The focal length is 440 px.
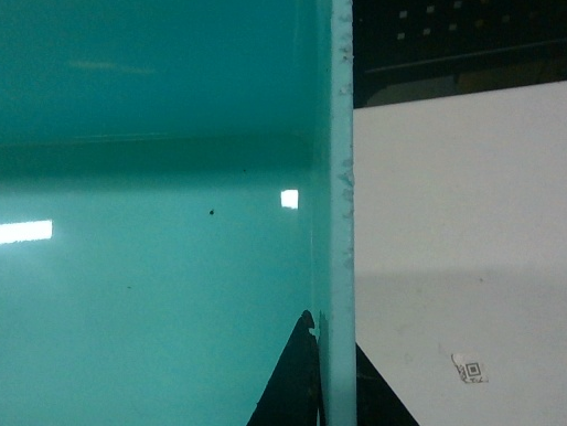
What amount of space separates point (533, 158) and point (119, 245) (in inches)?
12.47

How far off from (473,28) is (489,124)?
7.19 inches

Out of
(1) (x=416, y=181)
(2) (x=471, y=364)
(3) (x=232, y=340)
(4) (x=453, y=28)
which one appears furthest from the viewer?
(4) (x=453, y=28)

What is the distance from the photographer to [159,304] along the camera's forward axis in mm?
172

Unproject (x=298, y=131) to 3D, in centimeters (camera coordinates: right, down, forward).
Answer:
(0.6, -3.1, 16.9)

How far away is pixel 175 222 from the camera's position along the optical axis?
17.9 cm

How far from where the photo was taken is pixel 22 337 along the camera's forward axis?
173 mm

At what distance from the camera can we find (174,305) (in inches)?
6.74

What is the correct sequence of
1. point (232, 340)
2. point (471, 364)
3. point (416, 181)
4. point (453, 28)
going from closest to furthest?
point (232, 340) → point (471, 364) → point (416, 181) → point (453, 28)

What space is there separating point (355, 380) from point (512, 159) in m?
0.33

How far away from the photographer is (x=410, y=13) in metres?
0.52

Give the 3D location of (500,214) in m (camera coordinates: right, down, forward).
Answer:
(0.154, 0.001, 0.316)

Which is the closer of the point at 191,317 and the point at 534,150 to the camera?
the point at 191,317

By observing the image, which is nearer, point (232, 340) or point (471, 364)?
point (232, 340)

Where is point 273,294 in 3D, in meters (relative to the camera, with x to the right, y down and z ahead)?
(-0.004, 0.031, 0.169)

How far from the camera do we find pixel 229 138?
18.4cm

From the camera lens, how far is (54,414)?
0.538 feet

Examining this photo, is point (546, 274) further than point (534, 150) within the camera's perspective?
No

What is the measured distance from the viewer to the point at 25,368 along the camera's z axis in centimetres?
17.0

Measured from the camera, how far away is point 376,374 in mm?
79

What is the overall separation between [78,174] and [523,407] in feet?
0.88

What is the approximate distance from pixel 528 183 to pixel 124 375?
306 millimetres
